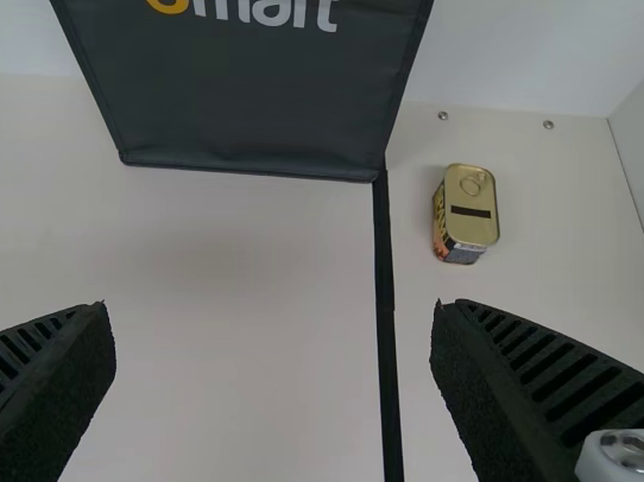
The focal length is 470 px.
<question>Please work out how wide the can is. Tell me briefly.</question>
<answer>Best guess: 2.5 in.</answer>
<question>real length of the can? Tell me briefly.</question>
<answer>Roughly 4.2 in.</answer>
